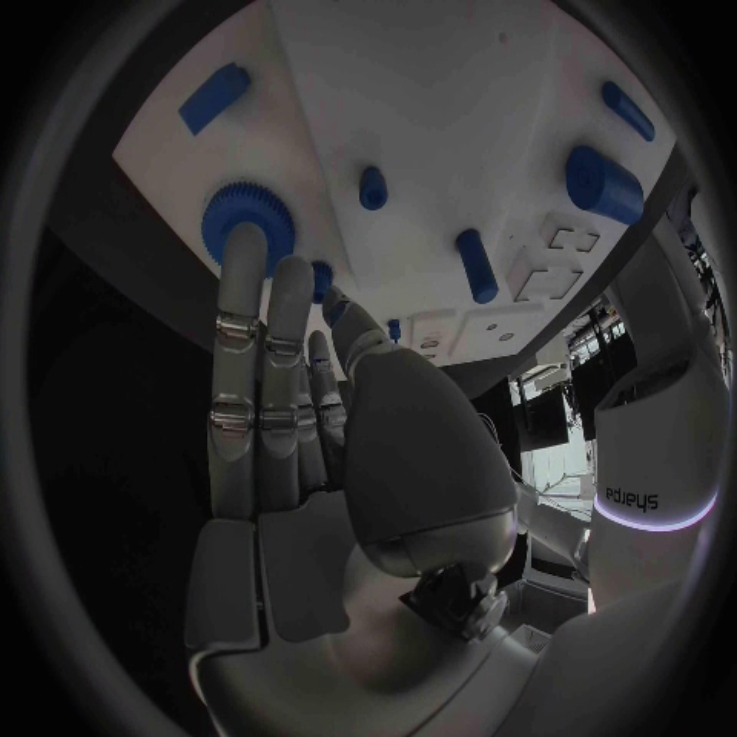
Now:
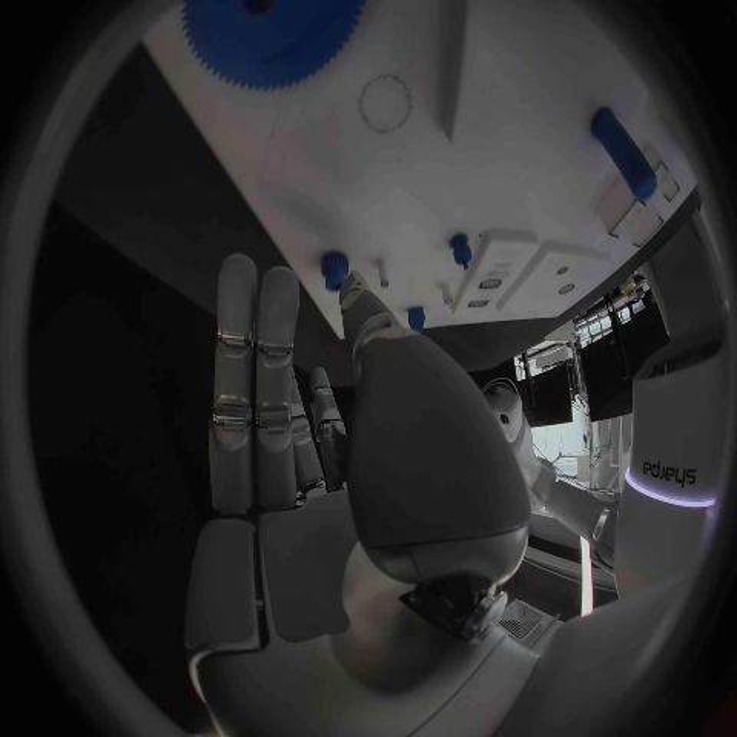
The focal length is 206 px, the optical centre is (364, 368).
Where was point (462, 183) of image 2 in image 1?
[381, 295]
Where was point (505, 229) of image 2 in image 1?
[427, 311]
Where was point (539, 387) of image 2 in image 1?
[535, 410]
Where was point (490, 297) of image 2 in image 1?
[435, 351]
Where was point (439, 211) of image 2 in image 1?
[371, 311]
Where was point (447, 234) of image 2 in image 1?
[382, 321]
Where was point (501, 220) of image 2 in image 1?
[420, 307]
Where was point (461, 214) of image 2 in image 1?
[387, 310]
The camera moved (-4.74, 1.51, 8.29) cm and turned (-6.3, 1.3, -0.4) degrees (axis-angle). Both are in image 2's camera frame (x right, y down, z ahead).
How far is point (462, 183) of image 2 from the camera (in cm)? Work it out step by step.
Same point in image 1: (381, 295)
Lens distortion: too large to triangulate
Depth ≈ 9.7 cm
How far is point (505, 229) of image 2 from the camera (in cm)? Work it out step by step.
Same point in image 1: (427, 311)
Lens distortion: too large to triangulate
Depth ≈ 12.5 cm
